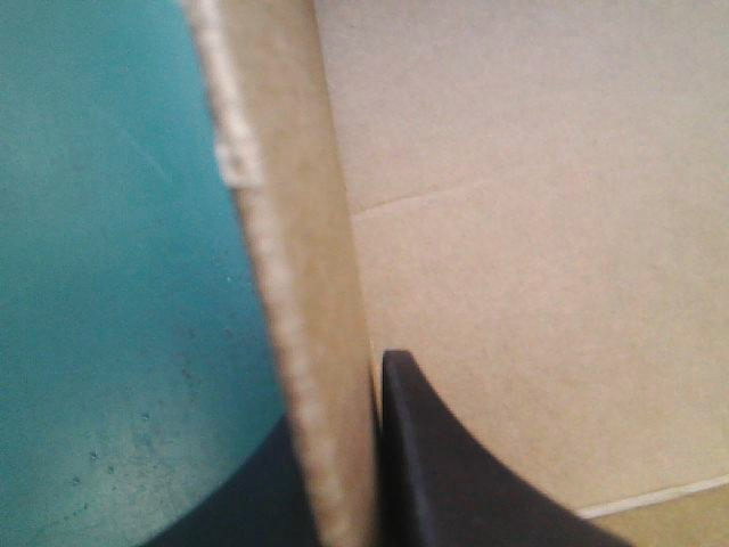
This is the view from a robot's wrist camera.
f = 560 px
Query: What depth would a depth sensor at the camera report for the table at pixel (114,285)?
Result: 11 inches
Query: How far back from the lens is point (226,246)?
Result: 11 inches
Query: What's the camera depth reading for point (297,437)?
Result: 3 inches
Query: Quick sanity check: point (229,308) more than 6.3 inches out from the camera? Answer yes or no.
Result: yes
